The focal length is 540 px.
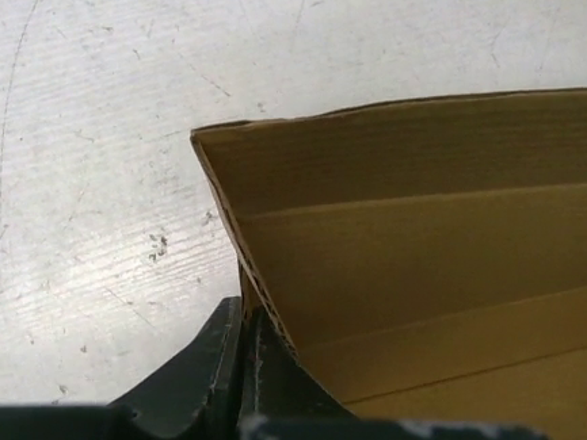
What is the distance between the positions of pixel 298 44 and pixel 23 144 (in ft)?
0.448

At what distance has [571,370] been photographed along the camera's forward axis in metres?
0.245

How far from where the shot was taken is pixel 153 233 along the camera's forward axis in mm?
239

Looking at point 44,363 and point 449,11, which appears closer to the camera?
point 44,363

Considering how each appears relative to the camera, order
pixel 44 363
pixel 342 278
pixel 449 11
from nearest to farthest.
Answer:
pixel 342 278 → pixel 44 363 → pixel 449 11

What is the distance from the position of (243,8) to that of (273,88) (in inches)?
1.65

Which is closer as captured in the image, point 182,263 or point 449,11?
point 182,263

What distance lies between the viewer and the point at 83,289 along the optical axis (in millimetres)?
232

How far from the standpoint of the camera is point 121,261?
9.28 inches

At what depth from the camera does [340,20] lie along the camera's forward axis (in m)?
0.264

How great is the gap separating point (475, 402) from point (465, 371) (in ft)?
0.045

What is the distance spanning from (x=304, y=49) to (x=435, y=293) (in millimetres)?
138

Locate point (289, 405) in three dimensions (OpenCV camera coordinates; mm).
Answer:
(-1, 27, 77)

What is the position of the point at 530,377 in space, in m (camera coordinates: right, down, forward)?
(0.107, 0.071, 0.241)

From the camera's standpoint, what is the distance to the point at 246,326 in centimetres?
12.0

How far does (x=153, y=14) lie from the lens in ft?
0.835

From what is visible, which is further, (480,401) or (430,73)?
(430,73)

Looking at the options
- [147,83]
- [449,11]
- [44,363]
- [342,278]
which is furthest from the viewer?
[449,11]

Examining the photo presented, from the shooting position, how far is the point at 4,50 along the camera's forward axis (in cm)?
24.4

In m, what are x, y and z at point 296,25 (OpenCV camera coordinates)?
(0.001, -0.093, 0.262)

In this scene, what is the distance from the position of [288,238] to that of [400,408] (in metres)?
0.130

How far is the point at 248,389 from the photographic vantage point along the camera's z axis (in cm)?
8.6

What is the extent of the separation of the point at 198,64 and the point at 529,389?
212mm
